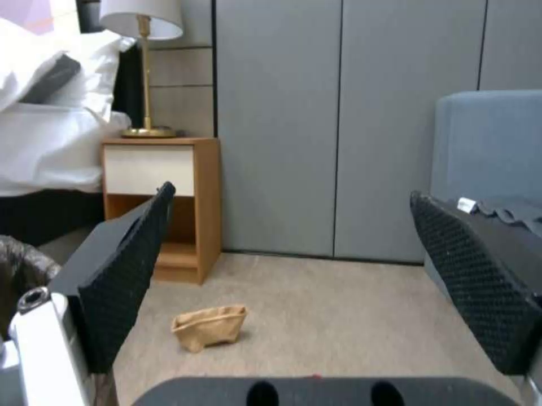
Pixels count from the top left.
How far do you reckon pixel 241,127 is from pixel 320,320 in millimeters? Reply in plain English.
The distance of pixel 241,127 from pixel 320,320 is about 731 mm.
Which is the far one, pixel 241,127 or pixel 320,320? Reply in plain English.
Of pixel 241,127 and pixel 320,320, the more distant from the viewpoint is pixel 241,127.
Give an estimate of the distance between pixel 201,183 and pixel 440,288. (in millimeters) Reply in plain English.
The distance separating pixel 201,183 and pixel 440,288 is roughly 961 mm.
Say the depth of pixel 55,36. (in millimeters) Reply in plain English.
In camera coordinates, pixel 55,36 has a depth of 1194 mm.
Estimate how far from the lens pixel 310,82 is. (in millimeters) Reply in plain English.
The range from the camera to pixel 310,82 is 1188 mm.
What distance separates pixel 440,288 from the camera in millimeters? Reply in plain English.
Seen from the camera, pixel 440,288 lies at a depth of 1033 mm.
